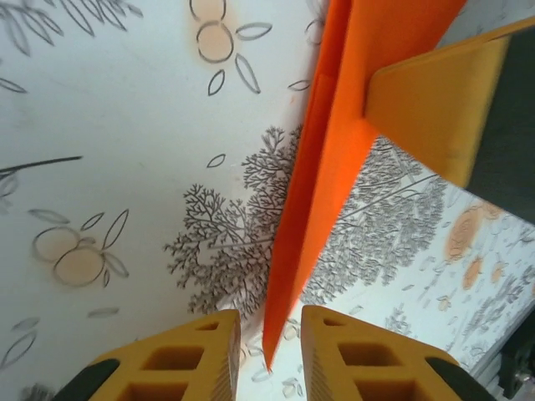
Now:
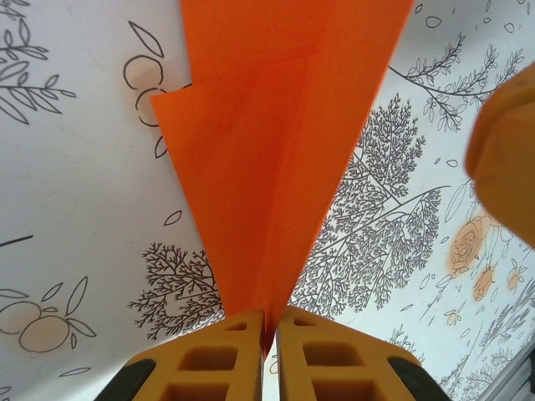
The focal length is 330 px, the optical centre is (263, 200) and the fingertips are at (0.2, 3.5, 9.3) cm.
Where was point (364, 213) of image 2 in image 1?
[383, 186]
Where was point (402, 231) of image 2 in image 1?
[413, 210]
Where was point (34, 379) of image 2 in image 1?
[63, 315]
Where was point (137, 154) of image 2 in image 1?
[192, 88]
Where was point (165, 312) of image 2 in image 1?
[196, 260]
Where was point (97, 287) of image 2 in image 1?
[136, 223]
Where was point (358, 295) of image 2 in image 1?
[369, 268]
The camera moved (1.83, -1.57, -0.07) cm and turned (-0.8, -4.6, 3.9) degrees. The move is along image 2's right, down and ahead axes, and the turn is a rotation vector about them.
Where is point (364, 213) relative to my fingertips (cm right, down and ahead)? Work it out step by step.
Match in image 1: (383, 186)
Lens distortion: small
Without the rotation = (383, 186) rotated by (0.8, 4.6, -3.9) degrees = (413, 172)
Disparity in x = 413 - 364 = 49 px
Pixels from centre = 413 - 263 = 150 px
Depth = (focal length * move right - pixels from centre * move ahead) / disparity = (330 * 1.83 - 150 * (-0.07)) / 49 = (603.9 - (-10.5)) / 49 = 614.4 / 49 = 12.5 cm
Right of the camera = (x - centre x) * depth / focal length = (364 - 263) * 12.5 / 330 = 3.8 cm
Down from the camera = (y - centre y) * depth / focal length = (213 - 200) * 12.5 / 330 = 0.5 cm
Offset = (right, down, depth) - fingertips = (3.8, 0.5, 12.5) - (0.2, 3.5, 9.3) = (3.6, -3.0, 3.2) cm
Between the fingers? no
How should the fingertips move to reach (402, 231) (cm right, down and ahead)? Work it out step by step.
Match in image 1: (413, 210)
Lens distortion: small
Without the rotation = (413, 210) rotated by (0.8, 4.6, -3.9) degrees = (446, 194)
Disparity in x = 446 - 402 = 44 px
Pixels from centre = 446 - 263 = 183 px
Depth = (focal length * move right - pixels from centre * move ahead) / disparity = (330 * 1.83 - 183 * (-0.07)) / 44 = (603.9 - (-12.81)) / 44 = 616.71 / 44 = 14.0 cm
Right of the camera = (x - centre x) * depth / focal length = (402 - 263) * 14.0 / 330 = 5.9 cm
Down from the camera = (y - centre y) * depth / focal length = (231 - 200) * 14.0 / 330 = 1.3 cm
Offset = (right, down, depth) - fingertips = (5.9, 1.3, 14.0) - (0.2, 3.5, 9.3) = (5.7, -2.2, 4.7) cm
Between the fingers? no
